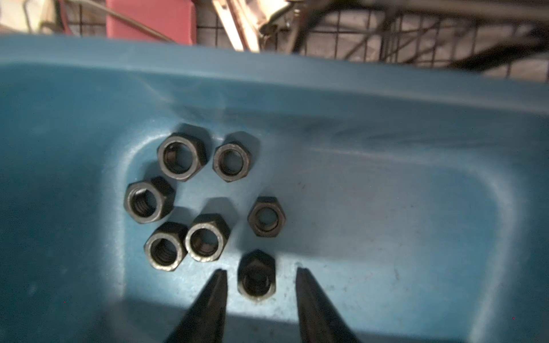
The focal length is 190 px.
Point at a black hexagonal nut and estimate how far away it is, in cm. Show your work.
Position in the image: (264, 230)
Edge pixels: (257, 235), (277, 200)
Apparent size = √((277 − 257)² + (235 − 200)²) = 40 px
True size ≈ 2.0 cm
Distance = focal length × true size ÷ apparent size = 190 × 2.0 ÷ 40 = 9.5 cm
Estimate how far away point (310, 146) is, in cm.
10.4
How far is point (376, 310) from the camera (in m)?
0.116
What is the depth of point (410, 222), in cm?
10.8
